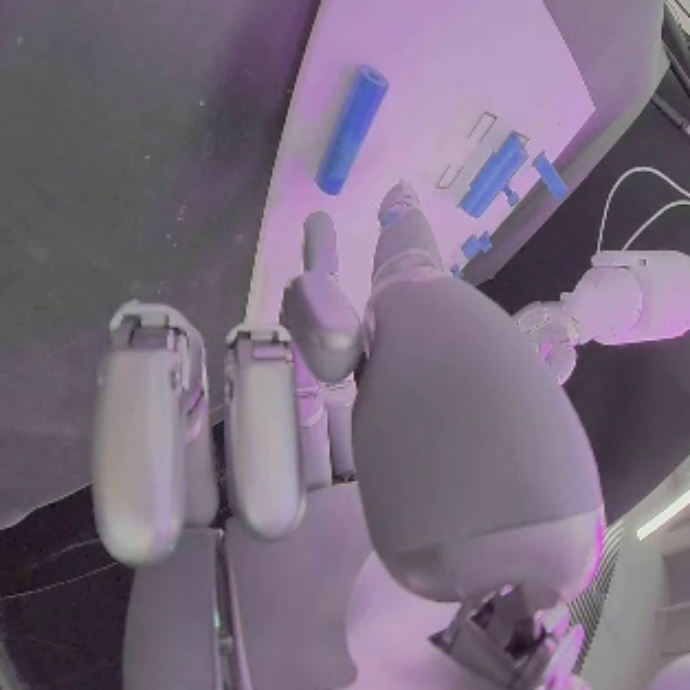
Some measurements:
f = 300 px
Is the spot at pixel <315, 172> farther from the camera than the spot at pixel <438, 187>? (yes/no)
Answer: no
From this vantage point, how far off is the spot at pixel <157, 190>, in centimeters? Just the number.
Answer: 10.1
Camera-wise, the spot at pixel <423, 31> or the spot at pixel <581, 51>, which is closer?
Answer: spot at pixel <423, 31>
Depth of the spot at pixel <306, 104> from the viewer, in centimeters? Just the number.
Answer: 10.5
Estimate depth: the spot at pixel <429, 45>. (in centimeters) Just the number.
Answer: 10.3
